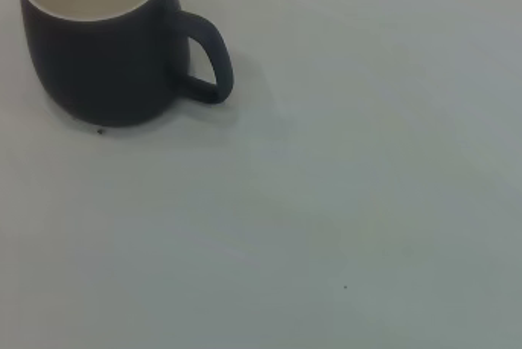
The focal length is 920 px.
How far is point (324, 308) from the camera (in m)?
0.52
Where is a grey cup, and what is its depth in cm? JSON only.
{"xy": [107, 35], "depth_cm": 50.8}
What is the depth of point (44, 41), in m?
0.52
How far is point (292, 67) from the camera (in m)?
0.60
